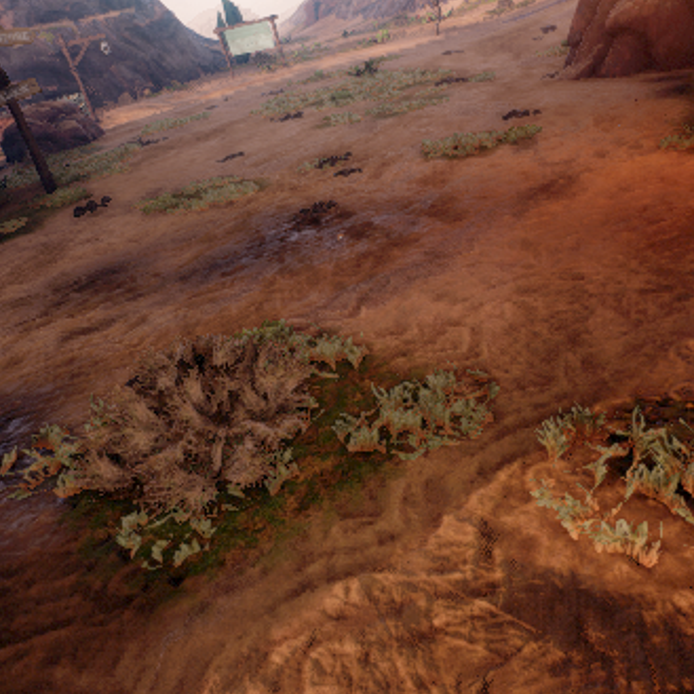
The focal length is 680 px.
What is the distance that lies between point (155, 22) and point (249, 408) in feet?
120

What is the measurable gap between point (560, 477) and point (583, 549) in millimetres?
485

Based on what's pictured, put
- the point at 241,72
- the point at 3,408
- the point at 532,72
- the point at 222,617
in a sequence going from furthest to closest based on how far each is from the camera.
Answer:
the point at 241,72 > the point at 532,72 > the point at 3,408 > the point at 222,617

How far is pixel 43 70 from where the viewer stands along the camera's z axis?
95.3ft

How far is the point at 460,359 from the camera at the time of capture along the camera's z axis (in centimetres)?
463

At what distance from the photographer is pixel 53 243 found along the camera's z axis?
34.7 feet

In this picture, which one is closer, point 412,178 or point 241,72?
point 412,178

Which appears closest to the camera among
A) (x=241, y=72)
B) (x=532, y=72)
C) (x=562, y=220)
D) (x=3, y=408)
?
(x=3, y=408)

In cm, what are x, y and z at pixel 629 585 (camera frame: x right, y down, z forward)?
(118, 98, 272)

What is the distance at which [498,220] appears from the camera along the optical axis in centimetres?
685

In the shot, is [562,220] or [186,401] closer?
[186,401]

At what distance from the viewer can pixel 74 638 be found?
3260mm

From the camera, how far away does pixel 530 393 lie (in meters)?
4.07

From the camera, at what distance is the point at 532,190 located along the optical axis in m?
7.43

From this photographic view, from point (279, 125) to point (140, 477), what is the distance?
13.4m

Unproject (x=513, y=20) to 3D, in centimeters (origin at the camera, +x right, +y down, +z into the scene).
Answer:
(647, -1256, 2494)

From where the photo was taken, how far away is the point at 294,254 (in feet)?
24.6

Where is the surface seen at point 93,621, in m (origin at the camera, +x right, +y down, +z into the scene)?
(-1.16, 1.27, 3.32)

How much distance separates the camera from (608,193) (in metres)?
6.77

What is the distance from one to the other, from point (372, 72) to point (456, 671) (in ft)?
65.4

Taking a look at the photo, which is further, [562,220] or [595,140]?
[595,140]

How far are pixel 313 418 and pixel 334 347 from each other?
80 cm

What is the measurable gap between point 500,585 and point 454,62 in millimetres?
18994
